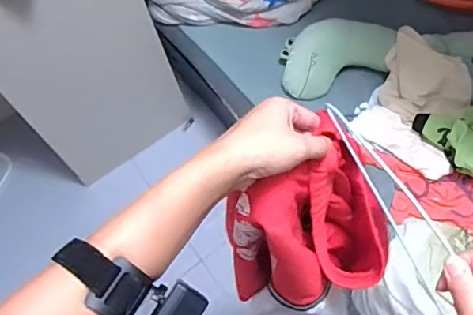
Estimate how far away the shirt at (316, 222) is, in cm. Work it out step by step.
Edges: (317, 113), (316, 305)
Actual size ≈ 20.5 cm
Apparent size = √((317 − 316)² + (305 − 113)²) = 192 px
Focal length ≈ 500 px
Depth = focal length × actual size ÷ apparent size = 500 × 20.5 ÷ 192 = 53.4 cm
